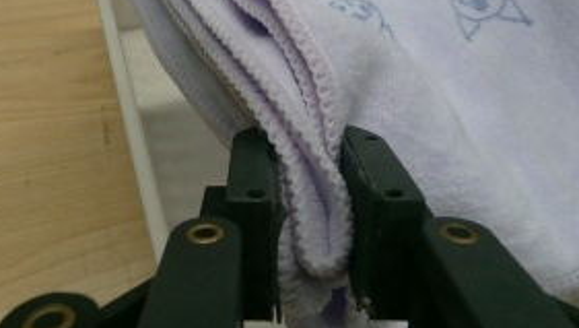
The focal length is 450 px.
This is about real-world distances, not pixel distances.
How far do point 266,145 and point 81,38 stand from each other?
0.845ft

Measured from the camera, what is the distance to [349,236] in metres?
0.089

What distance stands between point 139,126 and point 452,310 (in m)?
0.130

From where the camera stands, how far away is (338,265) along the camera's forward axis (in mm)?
90

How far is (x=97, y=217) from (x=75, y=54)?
125mm

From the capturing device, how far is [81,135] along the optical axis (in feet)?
0.824

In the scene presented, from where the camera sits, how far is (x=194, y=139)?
0.854 feet

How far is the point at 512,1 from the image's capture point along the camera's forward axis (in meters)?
0.165

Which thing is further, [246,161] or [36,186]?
[36,186]

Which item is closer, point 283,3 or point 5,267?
point 283,3

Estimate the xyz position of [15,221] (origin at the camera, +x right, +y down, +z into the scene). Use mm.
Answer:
(-138, 29, 216)

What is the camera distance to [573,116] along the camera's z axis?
15.4 cm

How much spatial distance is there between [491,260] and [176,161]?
206 mm

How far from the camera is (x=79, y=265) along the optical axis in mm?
211

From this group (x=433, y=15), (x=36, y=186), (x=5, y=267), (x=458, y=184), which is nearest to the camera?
(x=458, y=184)

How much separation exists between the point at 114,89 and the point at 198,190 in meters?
0.093

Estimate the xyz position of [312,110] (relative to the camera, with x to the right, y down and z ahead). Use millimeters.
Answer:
(5, -11, 94)

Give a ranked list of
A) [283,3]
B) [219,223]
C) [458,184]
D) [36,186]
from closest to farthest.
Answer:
[219,223]
[283,3]
[458,184]
[36,186]

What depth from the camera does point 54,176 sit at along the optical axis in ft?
0.766

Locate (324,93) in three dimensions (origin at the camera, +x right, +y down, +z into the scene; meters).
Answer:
(0.007, -0.015, 0.093)

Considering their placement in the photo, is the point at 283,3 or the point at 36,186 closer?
the point at 283,3

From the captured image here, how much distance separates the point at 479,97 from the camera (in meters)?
0.149

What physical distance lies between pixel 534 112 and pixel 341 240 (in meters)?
0.101
